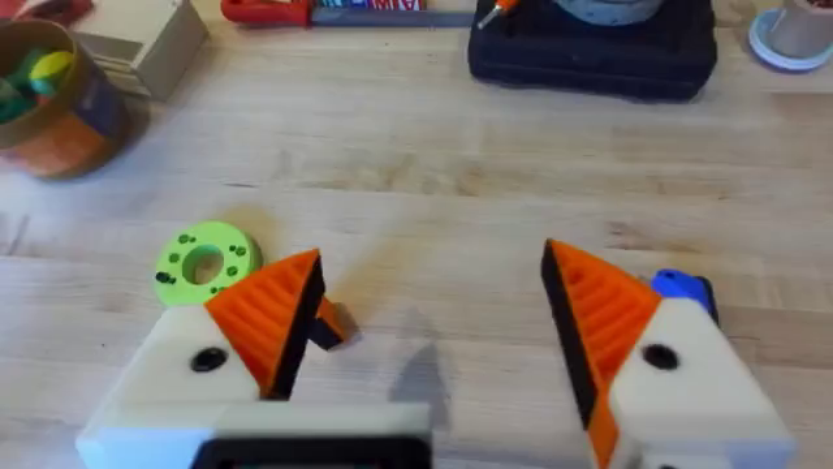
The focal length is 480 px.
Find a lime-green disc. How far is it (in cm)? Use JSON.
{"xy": [215, 240], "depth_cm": 43.2}
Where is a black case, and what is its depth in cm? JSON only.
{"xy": [646, 60], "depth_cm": 44.1}
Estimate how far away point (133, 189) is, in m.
0.49
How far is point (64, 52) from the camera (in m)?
0.45
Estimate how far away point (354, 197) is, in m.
0.46
